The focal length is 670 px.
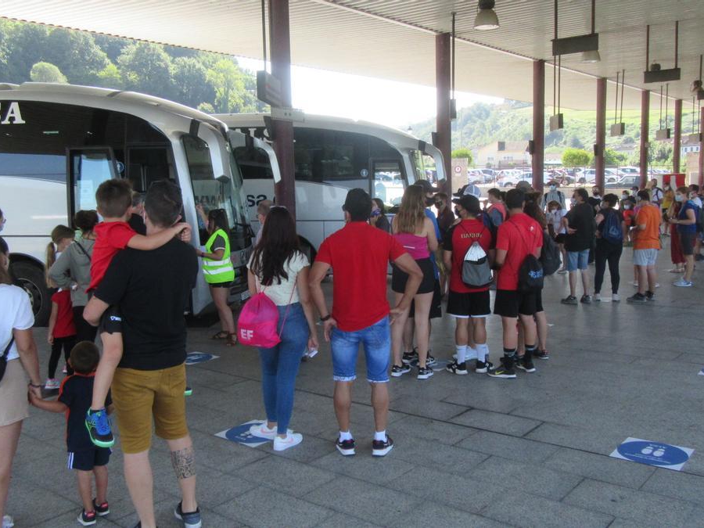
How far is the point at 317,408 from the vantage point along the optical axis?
5.36 m

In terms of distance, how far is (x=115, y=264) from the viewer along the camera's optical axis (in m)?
3.07

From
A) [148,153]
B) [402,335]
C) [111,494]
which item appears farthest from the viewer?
[148,153]

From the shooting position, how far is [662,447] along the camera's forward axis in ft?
14.5

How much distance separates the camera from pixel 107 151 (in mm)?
8730

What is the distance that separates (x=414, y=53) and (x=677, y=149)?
17409 mm

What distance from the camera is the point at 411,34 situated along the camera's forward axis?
629 inches

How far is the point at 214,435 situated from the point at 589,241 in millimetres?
6298

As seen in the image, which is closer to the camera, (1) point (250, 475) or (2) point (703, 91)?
(1) point (250, 475)

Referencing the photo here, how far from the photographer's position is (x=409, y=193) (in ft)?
18.7

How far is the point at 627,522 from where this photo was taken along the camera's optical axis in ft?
11.3

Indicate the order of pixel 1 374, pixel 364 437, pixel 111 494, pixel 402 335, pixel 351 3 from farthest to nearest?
pixel 351 3
pixel 402 335
pixel 364 437
pixel 111 494
pixel 1 374

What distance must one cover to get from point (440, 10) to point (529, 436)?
10976mm

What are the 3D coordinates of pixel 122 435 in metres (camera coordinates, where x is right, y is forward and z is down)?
(-1.09, 3.17, 0.81)

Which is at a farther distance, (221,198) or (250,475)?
(221,198)

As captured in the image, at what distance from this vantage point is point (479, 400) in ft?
18.0

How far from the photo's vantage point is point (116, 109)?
868cm

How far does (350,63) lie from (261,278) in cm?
1657

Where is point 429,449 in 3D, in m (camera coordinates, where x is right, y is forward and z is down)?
(0.51, 4.47, 1.23)

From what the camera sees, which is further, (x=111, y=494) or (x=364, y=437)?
(x=364, y=437)

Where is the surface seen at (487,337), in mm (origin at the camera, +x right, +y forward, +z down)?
(1586, 7871, 860)

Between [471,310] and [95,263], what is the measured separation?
371 cm

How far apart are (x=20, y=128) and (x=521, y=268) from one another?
687cm
